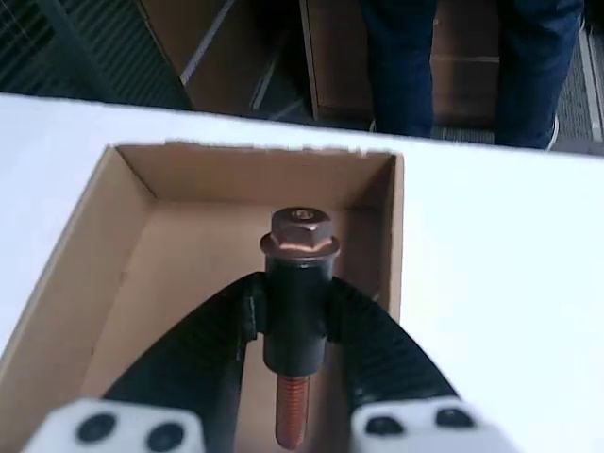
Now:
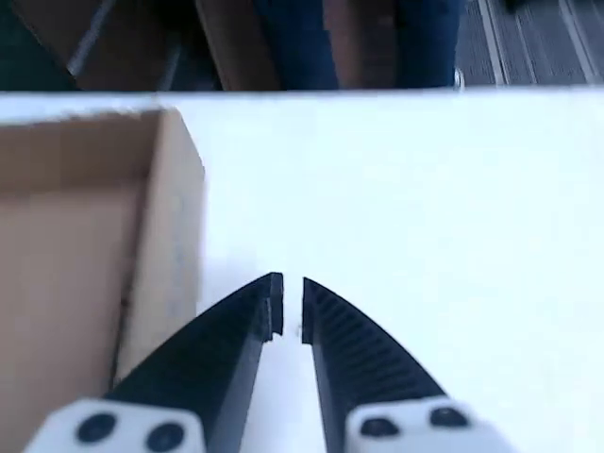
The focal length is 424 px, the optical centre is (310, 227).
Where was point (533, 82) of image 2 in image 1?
out of view
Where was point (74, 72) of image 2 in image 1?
[185, 83]
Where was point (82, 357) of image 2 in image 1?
hidden
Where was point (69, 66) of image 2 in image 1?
[182, 77]
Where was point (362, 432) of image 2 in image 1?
on the gripper
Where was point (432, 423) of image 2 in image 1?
on the gripper
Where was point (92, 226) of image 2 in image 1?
hidden
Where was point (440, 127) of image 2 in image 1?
out of view
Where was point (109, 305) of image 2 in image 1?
hidden
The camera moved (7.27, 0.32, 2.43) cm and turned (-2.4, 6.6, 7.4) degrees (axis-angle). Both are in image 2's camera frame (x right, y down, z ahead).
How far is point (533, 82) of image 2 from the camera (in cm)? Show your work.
Match in image 1: out of view, so can't triangulate
Depth by eye ≈ 136.6 cm
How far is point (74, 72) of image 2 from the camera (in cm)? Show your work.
Match in image 1: (185, 83)
Lens distortion: small
Without the rotation = (185, 83) rotated by (2.4, -6.6, -7.4) degrees = (107, 78)
Disparity in x = 107 - 74 = 33 px
Pixels from centre = 107 - 310 = -203 px
Depth = (focal length * move right - pixels from centre * move ahead) / disparity = (424 * 7.27 - (-203) * 2.43) / 33 = (3082.48 - (-493.29)) / 33 = 3575.77 / 33 = 108.4 cm
